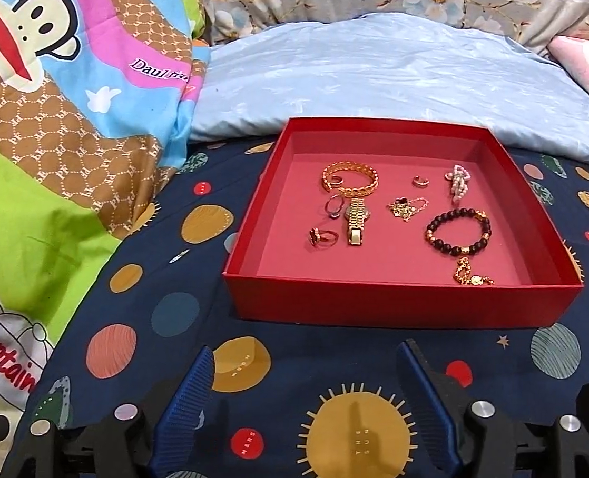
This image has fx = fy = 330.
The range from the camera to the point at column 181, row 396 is 8.3 cm.
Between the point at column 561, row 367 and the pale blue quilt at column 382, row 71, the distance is 55.9 cm.
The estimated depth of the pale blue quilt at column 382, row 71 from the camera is 54.0 cm.
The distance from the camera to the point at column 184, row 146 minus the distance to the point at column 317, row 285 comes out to 23.8 cm.
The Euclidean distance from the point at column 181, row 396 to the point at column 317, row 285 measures 11.2 cm.
